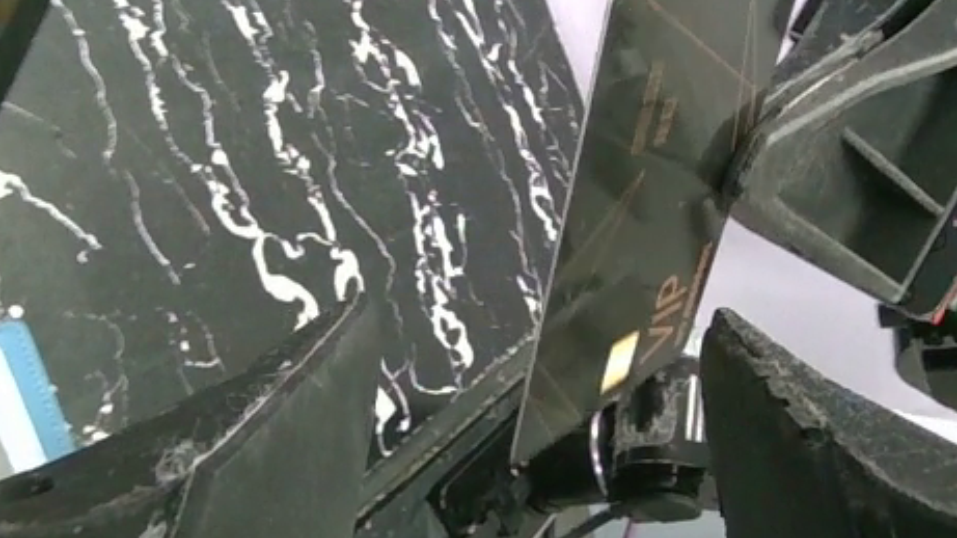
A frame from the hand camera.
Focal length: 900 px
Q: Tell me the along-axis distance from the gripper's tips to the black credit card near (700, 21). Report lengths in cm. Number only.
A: 2.8
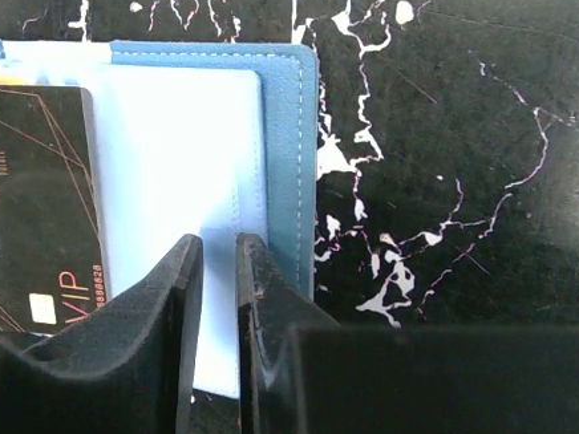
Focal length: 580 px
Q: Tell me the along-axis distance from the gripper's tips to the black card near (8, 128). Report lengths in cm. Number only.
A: 4.2
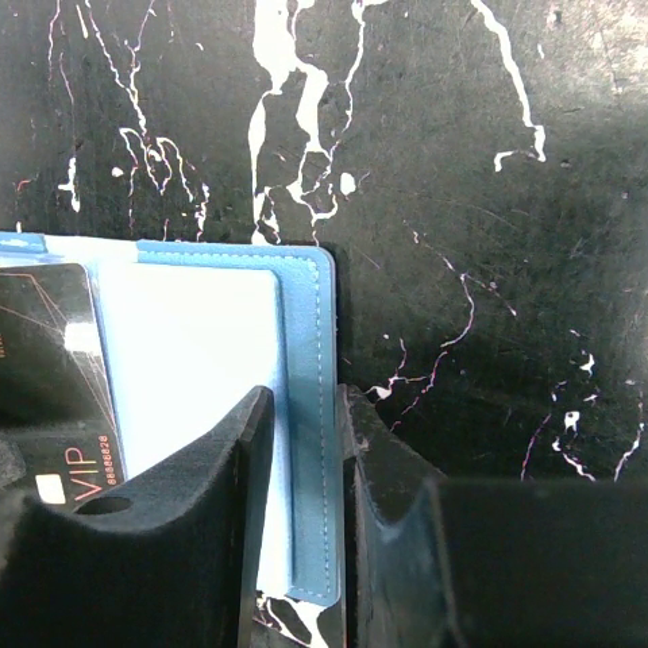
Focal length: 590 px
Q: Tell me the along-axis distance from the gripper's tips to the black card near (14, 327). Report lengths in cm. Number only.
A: 3.3
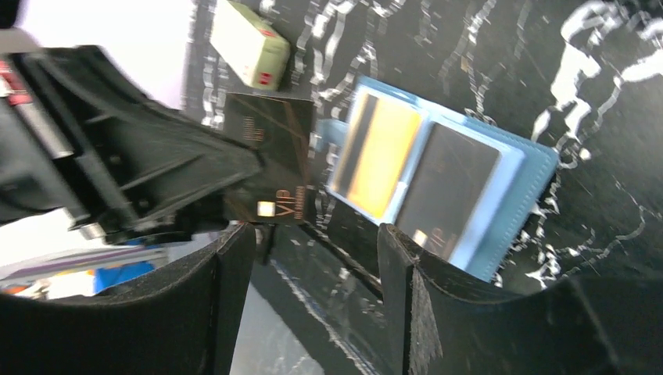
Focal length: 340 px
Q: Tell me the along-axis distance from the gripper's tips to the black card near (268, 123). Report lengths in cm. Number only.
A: 7.7
